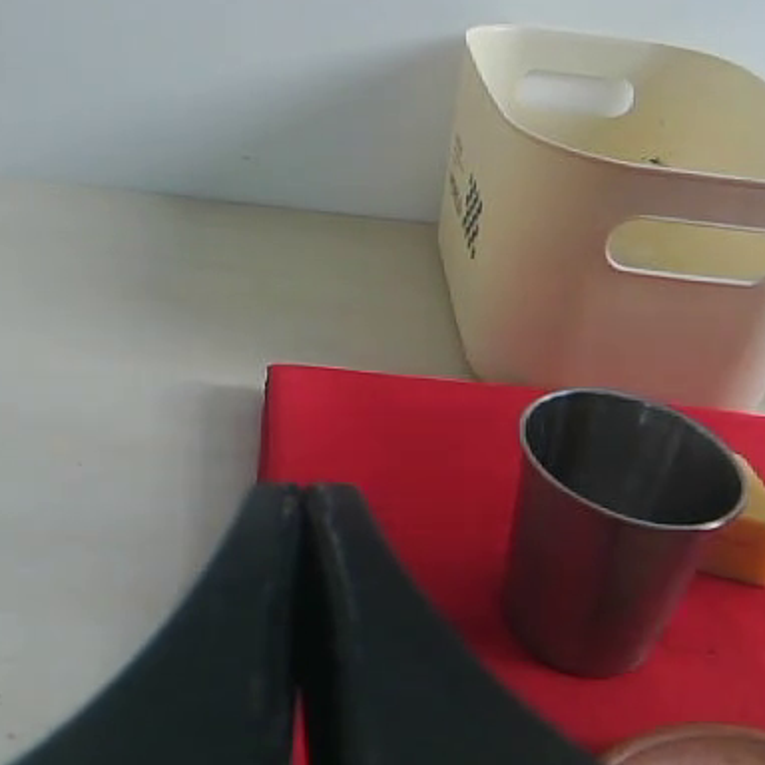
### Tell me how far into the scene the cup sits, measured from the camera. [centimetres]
approximately 31.1 cm

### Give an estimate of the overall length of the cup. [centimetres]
approximately 9.6 cm

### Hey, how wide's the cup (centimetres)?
approximately 6.3 cm

